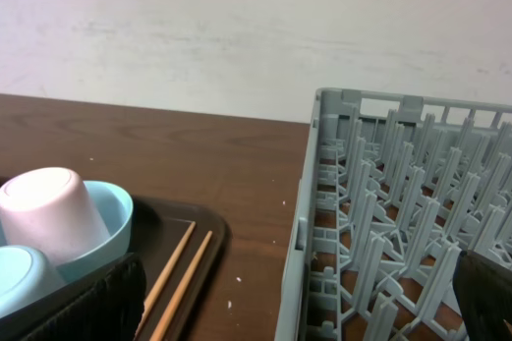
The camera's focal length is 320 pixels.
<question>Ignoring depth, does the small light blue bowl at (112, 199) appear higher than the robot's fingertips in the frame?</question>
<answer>Yes.</answer>
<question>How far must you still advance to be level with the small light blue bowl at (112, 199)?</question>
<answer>19.4 cm.</answer>
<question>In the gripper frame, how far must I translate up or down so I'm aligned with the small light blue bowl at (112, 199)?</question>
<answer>9.1 cm down.</answer>
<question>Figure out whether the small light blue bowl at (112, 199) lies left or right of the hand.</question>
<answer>Left.</answer>
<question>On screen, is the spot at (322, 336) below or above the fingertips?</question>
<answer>Below.</answer>
